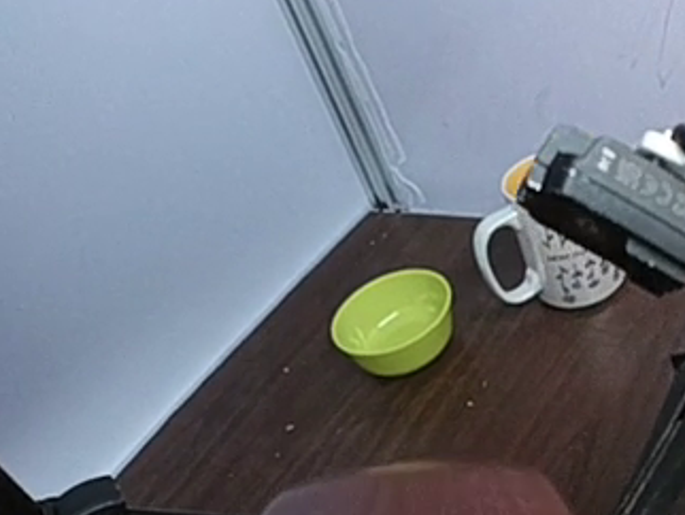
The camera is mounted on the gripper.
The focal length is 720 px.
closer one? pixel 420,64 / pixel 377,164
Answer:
pixel 420,64
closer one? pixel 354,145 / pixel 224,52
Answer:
pixel 224,52
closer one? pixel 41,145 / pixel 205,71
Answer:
pixel 41,145
